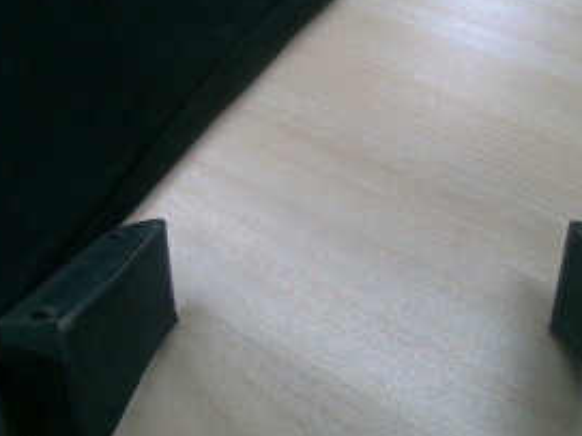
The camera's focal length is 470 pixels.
Prompt: At what distance from the camera does the black cloth at (26,93) appear (meters)?
Response: 0.144 meters

Prompt: which is deeper the point at (559,147) or the point at (308,52)
Response: the point at (308,52)

Prompt: Please report the distance between the lens and the point at (299,28). (in meters)
Response: 0.155 meters

Prompt: What is the depth value of the point at (467,117) (meters)?
Response: 0.135 meters

Prompt: Depth check: which is nearer the camera, the point at (254,18) or the point at (37,175)?
Response: the point at (37,175)

Prompt: How far apart, point to point, are the point at (282,134) and the black cloth at (26,93) (meters)?
Response: 0.078 meters

Prompt: Could you estimate how far the point at (282,134) is from the camera (meters)?
Response: 0.135 meters

